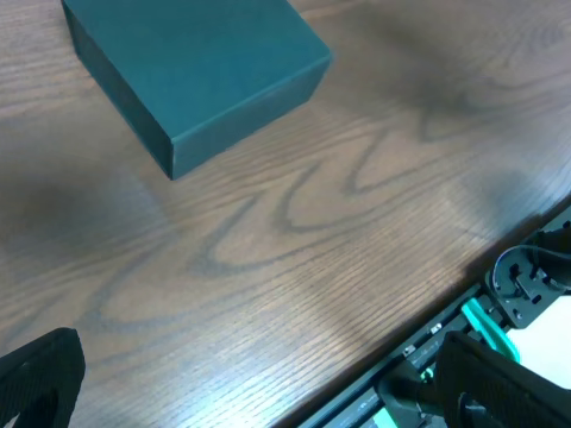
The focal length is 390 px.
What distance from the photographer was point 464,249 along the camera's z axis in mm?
480

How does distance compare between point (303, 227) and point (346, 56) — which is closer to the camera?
point (303, 227)

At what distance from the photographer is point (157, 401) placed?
1.078 ft

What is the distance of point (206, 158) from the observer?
0.403 metres

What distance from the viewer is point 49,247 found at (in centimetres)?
34.0

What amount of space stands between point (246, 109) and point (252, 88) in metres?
0.021

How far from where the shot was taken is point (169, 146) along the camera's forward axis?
33.3 cm

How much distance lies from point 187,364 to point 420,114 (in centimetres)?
42.3

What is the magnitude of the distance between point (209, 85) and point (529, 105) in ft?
1.648

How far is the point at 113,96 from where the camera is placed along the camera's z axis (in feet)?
1.265

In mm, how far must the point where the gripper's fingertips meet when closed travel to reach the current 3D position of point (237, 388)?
289

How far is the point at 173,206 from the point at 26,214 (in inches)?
5.33

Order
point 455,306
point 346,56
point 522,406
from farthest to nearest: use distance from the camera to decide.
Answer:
point 346,56 → point 455,306 → point 522,406

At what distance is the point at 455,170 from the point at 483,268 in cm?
12.8

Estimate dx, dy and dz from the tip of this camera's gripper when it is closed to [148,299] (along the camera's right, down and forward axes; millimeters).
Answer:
(-121, 46, 258)

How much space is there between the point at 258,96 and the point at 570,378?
46.9 cm

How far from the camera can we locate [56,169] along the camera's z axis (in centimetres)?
36.4

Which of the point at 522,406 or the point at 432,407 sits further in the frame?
the point at 432,407

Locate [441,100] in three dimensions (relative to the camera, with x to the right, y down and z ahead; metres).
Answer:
(0.215, -0.157, 0.550)

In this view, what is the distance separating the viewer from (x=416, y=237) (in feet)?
1.526

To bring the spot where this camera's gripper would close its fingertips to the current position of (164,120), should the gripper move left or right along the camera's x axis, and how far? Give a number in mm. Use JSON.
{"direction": "left", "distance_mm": 96}

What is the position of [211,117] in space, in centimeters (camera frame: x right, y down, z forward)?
(-6.7, -8.6, 34.0)

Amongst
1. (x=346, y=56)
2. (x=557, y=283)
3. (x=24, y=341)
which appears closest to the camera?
(x=24, y=341)

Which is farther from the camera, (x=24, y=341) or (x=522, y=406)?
(x=24, y=341)

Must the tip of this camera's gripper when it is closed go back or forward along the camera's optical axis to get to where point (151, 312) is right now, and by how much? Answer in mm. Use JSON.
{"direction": "forward", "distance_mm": 255}

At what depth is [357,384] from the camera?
1.214 feet

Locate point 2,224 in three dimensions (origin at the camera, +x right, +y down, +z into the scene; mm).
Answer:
(-260, 9, 334)
